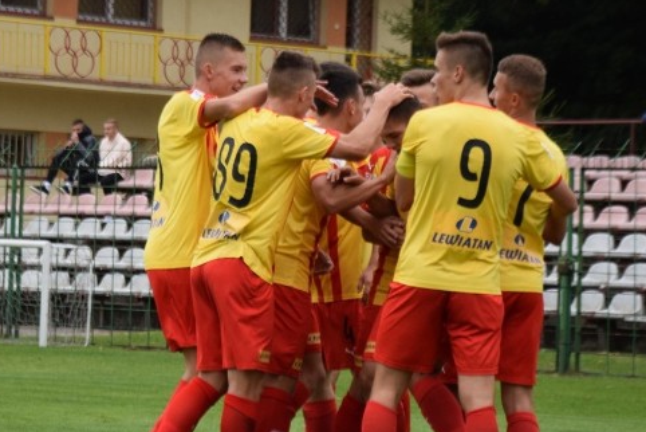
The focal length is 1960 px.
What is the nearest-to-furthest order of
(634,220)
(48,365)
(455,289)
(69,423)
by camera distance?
(455,289) → (69,423) → (48,365) → (634,220)

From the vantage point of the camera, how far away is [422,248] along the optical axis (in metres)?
8.24

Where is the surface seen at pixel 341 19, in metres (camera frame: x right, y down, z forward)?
(0.36, -3.92, 39.15)

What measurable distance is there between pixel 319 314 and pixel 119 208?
14.6 meters

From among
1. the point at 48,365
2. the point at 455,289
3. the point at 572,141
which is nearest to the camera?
the point at 455,289

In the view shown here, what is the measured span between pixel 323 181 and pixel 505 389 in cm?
121

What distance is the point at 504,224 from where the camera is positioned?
8496 mm

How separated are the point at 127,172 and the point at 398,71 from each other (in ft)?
28.1

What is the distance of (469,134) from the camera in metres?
8.20

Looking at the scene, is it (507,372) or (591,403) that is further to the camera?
(591,403)

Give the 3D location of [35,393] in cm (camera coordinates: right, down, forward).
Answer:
(-216, 133, 1467)

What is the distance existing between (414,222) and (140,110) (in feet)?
94.4

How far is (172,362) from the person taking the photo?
18670 millimetres

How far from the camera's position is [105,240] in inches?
910

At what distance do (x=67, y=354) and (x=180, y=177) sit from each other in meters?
10.4

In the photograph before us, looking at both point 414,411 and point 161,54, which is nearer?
point 414,411

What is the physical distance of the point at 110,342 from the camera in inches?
838

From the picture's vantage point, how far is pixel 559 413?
1467cm

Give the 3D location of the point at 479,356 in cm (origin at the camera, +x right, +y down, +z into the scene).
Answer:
(65, 59, 821)

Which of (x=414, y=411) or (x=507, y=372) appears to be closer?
(x=507, y=372)

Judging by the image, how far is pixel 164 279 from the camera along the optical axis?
909 cm

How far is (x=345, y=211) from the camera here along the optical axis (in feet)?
28.5

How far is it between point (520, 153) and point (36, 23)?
27.1 metres
